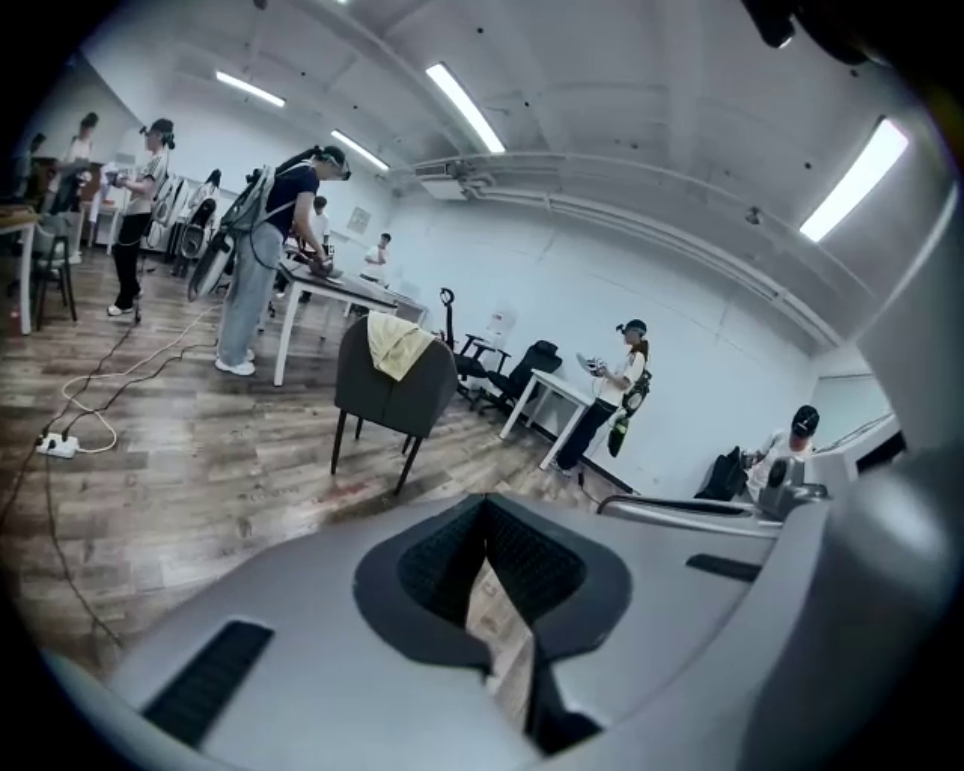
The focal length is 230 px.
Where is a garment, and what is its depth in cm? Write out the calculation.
Pixel: (399, 345)
Opposite edges: (366, 327), (417, 359)
Span in pixels = √((417 − 366)² + (359 − 327)²) = 60 px
Physical span ≈ 17.0 cm
Depth = focal length × physical span / span in pixels = 230 × 17.0 / 60 = 65.2 cm
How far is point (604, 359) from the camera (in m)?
2.444
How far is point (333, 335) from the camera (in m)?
2.508
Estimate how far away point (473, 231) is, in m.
3.433
